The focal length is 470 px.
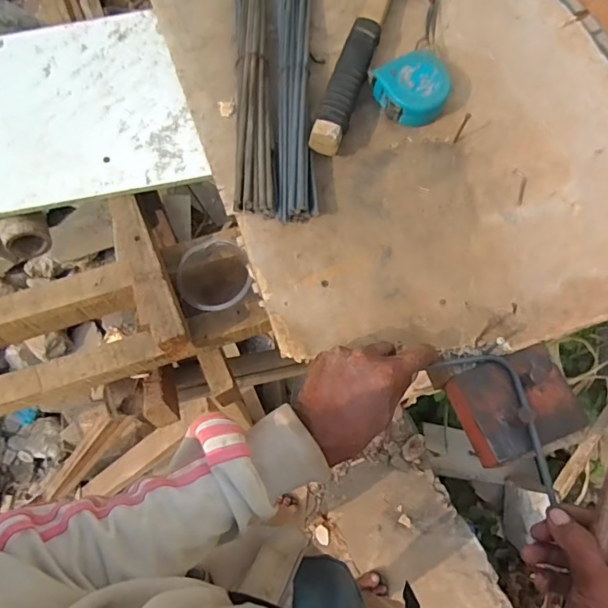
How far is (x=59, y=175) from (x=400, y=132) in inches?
16.10

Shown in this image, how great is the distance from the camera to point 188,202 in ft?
4.949

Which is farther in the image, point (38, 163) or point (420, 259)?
point (38, 163)

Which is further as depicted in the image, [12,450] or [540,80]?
[12,450]

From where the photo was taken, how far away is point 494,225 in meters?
0.517

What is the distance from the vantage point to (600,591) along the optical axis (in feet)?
1.075

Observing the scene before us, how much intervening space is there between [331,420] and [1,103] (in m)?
0.596

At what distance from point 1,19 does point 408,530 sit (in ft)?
8.028

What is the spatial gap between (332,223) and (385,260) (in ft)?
0.241

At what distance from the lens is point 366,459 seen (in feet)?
4.461

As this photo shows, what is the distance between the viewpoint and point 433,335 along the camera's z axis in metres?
0.473

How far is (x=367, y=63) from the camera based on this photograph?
22.57 inches

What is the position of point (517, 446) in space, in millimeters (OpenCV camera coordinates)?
(198, 133, 432)

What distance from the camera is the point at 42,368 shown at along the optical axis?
534 mm

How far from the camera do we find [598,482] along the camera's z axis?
5.211 feet

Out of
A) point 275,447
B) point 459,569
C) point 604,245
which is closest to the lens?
point 275,447

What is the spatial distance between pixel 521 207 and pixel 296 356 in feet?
0.979

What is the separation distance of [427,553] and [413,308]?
1.059 m

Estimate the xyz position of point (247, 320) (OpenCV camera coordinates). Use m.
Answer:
(-0.067, 0.021, 0.566)

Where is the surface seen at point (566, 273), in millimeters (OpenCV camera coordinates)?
(273, -31, 491)

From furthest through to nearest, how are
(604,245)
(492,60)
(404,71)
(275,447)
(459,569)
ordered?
(459,569) → (492,60) → (404,71) → (604,245) → (275,447)

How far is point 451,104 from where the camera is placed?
581 millimetres
